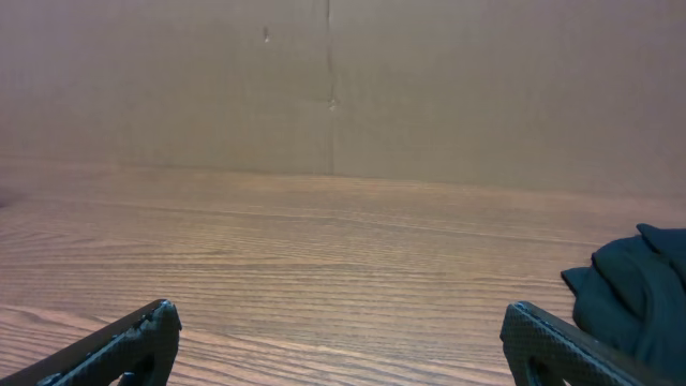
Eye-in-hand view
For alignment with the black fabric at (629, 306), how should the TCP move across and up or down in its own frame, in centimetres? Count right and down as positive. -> [26.4, 15.5]
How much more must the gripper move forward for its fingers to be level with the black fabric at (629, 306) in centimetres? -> 17.3
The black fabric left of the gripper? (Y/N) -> N
